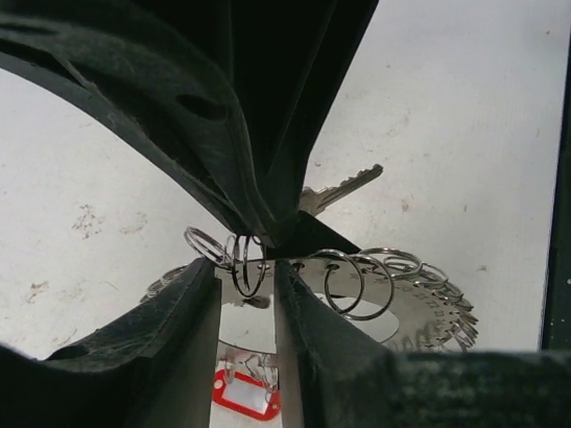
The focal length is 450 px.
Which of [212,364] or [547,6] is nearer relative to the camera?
[212,364]

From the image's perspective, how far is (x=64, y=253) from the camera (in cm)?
36.6

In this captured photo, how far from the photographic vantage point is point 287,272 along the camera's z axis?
0.408 feet

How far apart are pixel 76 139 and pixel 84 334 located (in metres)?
0.218

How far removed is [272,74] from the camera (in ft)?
0.324

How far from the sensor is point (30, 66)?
0.217ft

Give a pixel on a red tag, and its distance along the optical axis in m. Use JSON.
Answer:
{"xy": [245, 396], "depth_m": 0.282}

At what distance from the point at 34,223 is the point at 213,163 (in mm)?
361

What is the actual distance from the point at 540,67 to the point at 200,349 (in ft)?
1.422

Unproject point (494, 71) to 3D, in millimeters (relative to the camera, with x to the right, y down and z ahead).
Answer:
(190, -130, 422)

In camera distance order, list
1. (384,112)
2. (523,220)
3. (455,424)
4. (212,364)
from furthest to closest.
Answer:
(384,112)
(523,220)
(212,364)
(455,424)

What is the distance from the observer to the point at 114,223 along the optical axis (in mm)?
376

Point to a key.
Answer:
[348, 186]

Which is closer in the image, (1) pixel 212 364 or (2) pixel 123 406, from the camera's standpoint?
(2) pixel 123 406

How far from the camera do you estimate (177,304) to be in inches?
3.88

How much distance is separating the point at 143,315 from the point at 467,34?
46.4cm

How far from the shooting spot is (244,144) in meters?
0.086

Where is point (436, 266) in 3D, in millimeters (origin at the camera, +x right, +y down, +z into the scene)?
(104, 36, 318)

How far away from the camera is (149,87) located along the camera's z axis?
0.220ft
